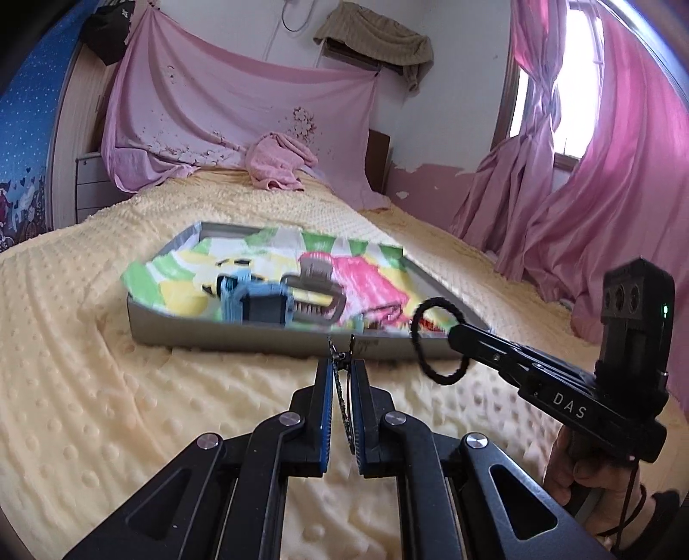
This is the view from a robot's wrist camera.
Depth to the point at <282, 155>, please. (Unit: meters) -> That's 1.113 m.
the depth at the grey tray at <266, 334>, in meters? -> 0.175 m or so.
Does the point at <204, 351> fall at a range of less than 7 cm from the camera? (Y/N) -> N
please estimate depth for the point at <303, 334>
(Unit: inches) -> 7.2 in.
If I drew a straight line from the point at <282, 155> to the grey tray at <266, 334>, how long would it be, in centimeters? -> Around 120.2 cm, point to point.
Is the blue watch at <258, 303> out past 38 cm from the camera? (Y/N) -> N
